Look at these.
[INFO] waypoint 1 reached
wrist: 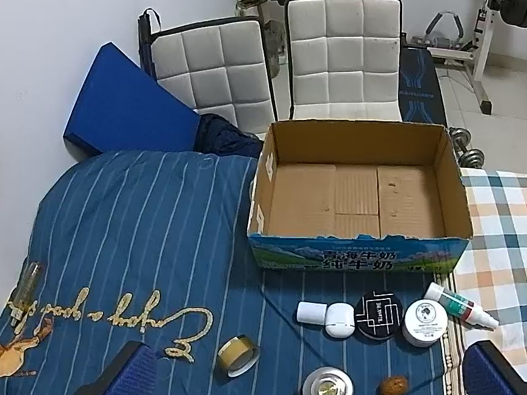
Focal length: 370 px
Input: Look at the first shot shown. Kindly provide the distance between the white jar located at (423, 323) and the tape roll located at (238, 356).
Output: about 0.261 meters
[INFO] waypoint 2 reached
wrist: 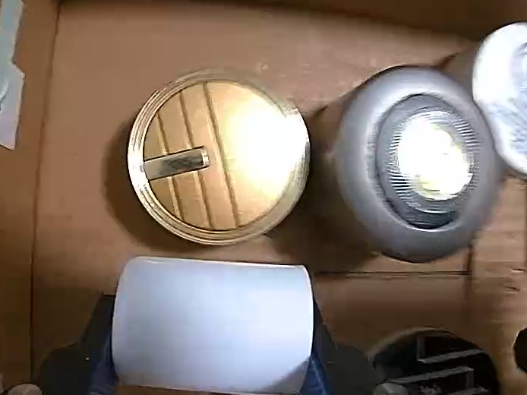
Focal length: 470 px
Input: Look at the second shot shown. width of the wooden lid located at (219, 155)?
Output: about 0.065 meters
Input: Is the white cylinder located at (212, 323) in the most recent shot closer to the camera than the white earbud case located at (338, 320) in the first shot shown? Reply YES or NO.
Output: YES
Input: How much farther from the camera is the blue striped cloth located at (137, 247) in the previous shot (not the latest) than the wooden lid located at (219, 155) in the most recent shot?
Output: 0.432 meters
